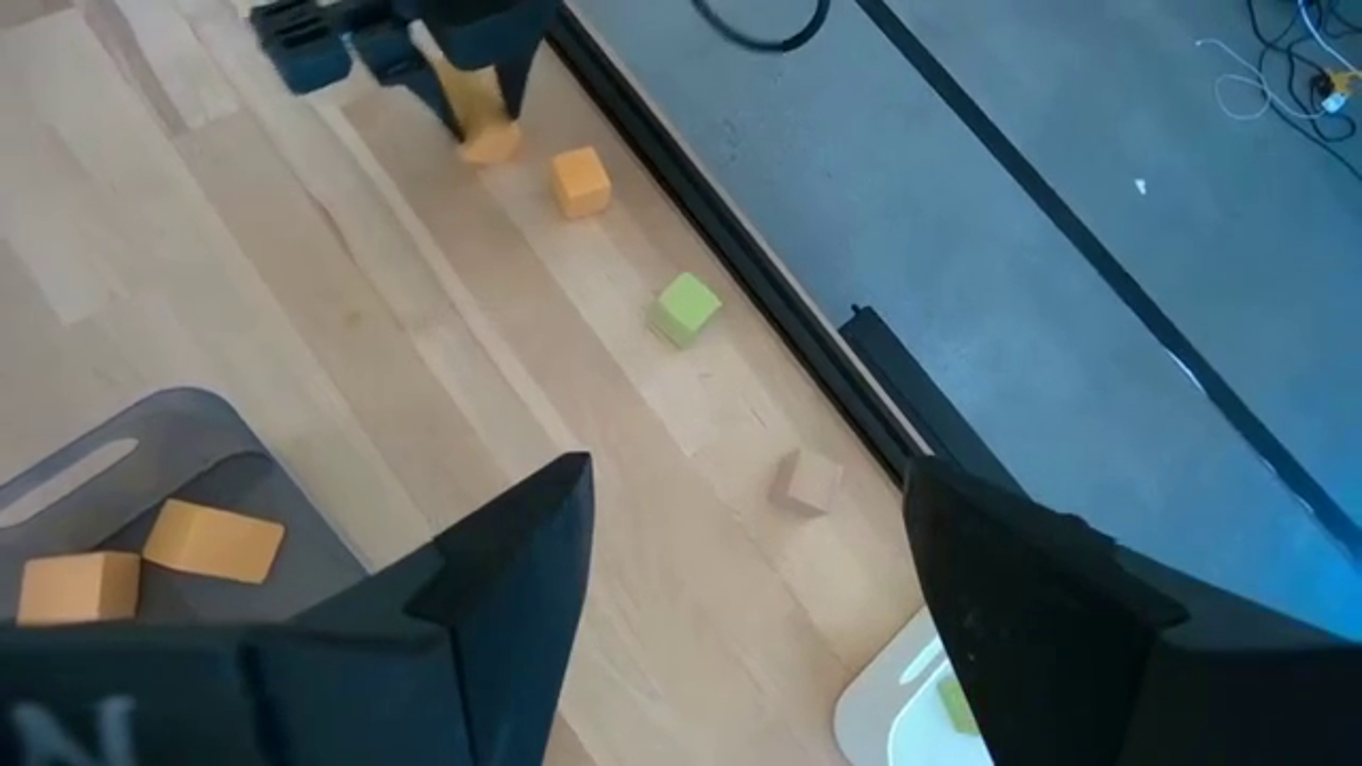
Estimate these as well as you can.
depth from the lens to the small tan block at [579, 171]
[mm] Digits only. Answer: 434
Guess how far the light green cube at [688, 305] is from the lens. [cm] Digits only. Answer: 42.1
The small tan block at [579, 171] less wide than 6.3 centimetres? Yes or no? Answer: Yes.
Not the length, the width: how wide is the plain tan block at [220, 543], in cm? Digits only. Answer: 2.9
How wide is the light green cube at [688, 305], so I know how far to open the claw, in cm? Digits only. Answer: 3.2
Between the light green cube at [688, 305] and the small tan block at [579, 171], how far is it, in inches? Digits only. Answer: 4.4
